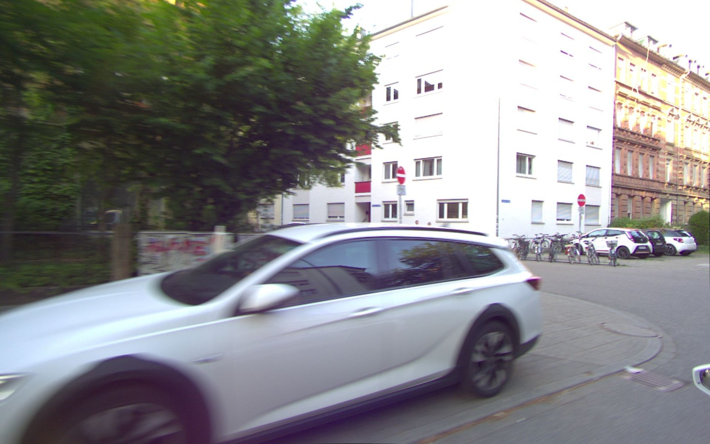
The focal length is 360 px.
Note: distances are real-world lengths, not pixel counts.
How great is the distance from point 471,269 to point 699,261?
18.1 metres

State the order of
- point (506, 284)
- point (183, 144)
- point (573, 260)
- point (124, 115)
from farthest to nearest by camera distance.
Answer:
1. point (573, 260)
2. point (183, 144)
3. point (124, 115)
4. point (506, 284)

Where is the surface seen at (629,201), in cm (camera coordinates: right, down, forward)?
(2272, -190, 3040)

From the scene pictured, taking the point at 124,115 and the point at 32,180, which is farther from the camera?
the point at 32,180

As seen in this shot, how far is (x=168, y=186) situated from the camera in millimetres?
6842

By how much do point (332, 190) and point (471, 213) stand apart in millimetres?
11912

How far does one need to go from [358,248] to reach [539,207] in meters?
24.2

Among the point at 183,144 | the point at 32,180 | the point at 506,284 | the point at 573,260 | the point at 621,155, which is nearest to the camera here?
the point at 506,284

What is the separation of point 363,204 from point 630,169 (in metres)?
22.3

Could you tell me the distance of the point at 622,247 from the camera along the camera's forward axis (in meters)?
17.4

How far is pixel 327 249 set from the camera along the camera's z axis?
274 centimetres

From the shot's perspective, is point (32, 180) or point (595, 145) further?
point (595, 145)

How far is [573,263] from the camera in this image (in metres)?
13.6

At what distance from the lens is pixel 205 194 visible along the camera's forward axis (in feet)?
22.9

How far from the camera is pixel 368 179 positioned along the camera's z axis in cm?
2777

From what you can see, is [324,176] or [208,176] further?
[324,176]

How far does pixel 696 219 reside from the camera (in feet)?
76.4

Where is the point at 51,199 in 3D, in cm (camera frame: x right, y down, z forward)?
(-927, -73, 1103)

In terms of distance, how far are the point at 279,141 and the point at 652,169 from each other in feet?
122

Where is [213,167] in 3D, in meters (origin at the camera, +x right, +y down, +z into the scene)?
(-2.70, -1.04, 6.82)

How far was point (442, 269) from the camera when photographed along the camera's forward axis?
3.10 m

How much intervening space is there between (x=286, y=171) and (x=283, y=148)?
4.81ft

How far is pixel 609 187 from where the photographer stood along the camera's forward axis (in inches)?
1114
